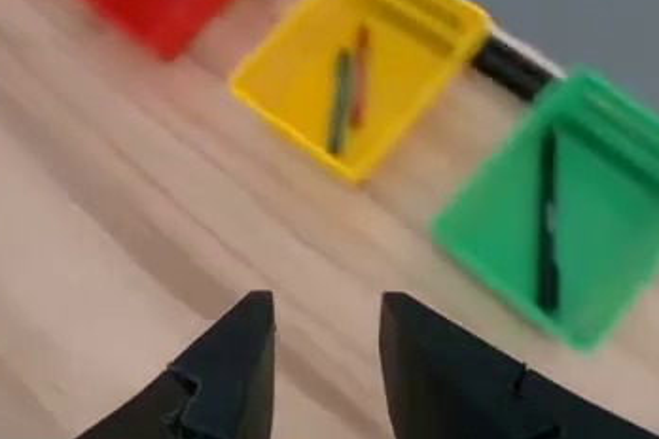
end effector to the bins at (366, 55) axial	39.0 centimetres
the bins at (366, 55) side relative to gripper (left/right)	right
